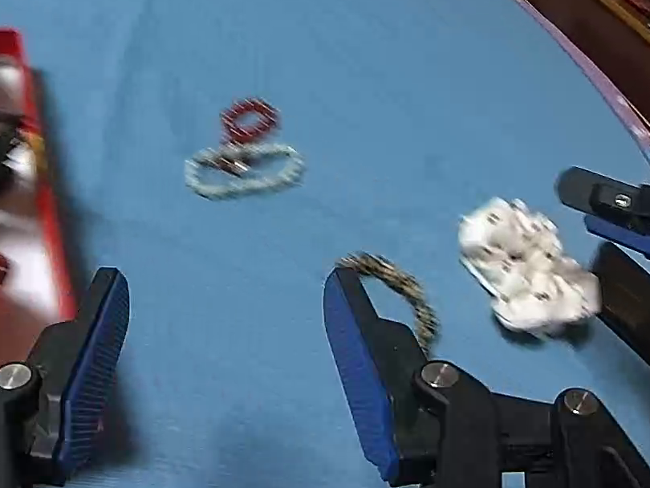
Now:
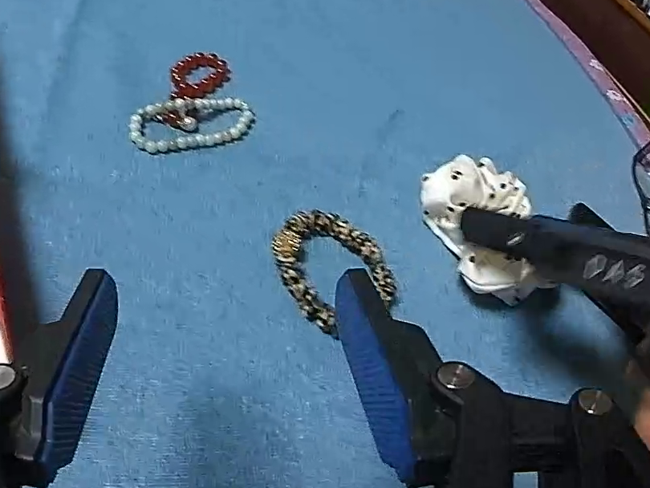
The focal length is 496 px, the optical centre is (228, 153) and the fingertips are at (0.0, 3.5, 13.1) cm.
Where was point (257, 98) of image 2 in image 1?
[304, 145]
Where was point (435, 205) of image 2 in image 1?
[471, 247]
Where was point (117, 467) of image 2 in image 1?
out of view
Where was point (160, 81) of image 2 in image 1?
[211, 125]
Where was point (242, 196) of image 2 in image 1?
[294, 239]
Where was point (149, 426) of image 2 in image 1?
[189, 453]
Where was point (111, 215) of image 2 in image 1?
[169, 256]
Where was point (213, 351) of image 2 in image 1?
[255, 383]
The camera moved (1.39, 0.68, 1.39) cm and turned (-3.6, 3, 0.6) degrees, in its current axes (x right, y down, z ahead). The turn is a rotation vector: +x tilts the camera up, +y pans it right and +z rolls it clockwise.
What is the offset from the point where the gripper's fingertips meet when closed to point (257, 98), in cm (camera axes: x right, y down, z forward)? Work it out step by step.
Same point in image 1: (304, 145)
Lens distortion: small
Corrected for the turn = (304, 145) rotated by (3.6, -3, -0.6) degrees = (278, 113)
Disparity in x = 278 - 257 = 21 px
Pixels from centre = 278 - 228 = 50 px
Depth = (focal length × move right - pixels from centre × move ahead) / disparity = (496 × 1.39 - 50 × 1.39) / 21 = (689.44 - 69.5) / 21 = 619.94 / 21 = 29.5 cm
Right of the camera = (x - centre x) × depth / focal length = (257 - 228) × 29.5 / 496 = 1.7 cm
Down from the camera = (y - centre y) × depth / focal length = (98 - 153) × 29.5 / 496 = -3.3 cm
From the fingertips = (right, down, depth) - fingertips = (1.7, -3.3, 29.5) - (0.0, 3.5, 13.1) = (1.7, -6.8, 16.4) cm
Is that point where the fingertips would close? no
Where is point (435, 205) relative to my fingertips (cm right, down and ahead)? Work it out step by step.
Same point in image 1: (471, 247)
Lens distortion: too large to triangulate
Depth by eye ≈ 23.7 cm
Right of the camera ≈ 10.6 cm
Down from the camera ≈ 2.7 cm
From the fingertips = (right, down, depth) - fingertips = (10.6, 2.7, 23.7) - (0.0, 3.5, 13.1) = (10.6, -0.8, 10.6) cm
Is that point where the fingertips would close? no
